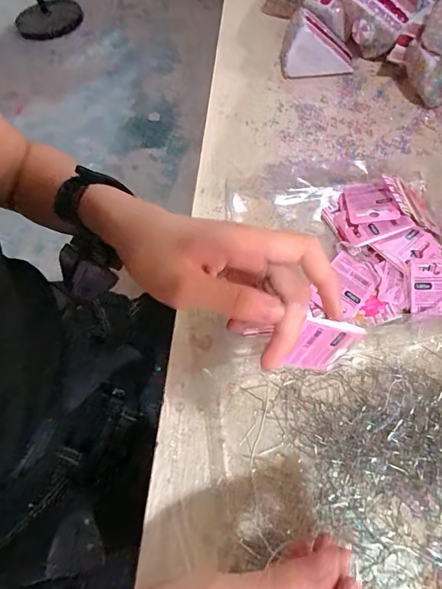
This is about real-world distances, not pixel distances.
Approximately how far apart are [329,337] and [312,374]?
0.213 ft

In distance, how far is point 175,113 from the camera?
5.034ft

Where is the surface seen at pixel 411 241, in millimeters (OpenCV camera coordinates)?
(168, -47, 324)

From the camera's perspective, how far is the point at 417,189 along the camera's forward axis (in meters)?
0.367

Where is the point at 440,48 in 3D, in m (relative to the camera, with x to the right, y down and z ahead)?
(0.222, -0.251, 0.352)

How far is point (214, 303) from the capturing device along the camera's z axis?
228 millimetres

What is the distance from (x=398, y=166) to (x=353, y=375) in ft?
0.741

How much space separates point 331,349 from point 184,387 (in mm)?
129

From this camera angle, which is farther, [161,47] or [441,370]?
[161,47]

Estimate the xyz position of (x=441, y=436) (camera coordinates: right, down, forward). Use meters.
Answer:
(0.164, 0.104, 0.282)

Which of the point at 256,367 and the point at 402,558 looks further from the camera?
the point at 256,367

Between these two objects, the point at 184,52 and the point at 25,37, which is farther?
the point at 25,37

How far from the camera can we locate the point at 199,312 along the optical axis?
0.367 meters

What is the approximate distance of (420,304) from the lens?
1.017 ft

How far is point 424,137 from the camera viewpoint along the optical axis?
401 mm

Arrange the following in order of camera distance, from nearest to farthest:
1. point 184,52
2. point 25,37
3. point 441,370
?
point 441,370 → point 184,52 → point 25,37

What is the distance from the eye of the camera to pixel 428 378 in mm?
300

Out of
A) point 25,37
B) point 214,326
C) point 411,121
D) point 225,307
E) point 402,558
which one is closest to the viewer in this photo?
point 225,307

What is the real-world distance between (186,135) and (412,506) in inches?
57.89

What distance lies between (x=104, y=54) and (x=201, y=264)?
2004mm

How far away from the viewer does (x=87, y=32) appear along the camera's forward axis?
6.306 feet

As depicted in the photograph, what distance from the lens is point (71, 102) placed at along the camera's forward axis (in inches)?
64.89

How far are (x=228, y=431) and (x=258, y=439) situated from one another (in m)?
0.024
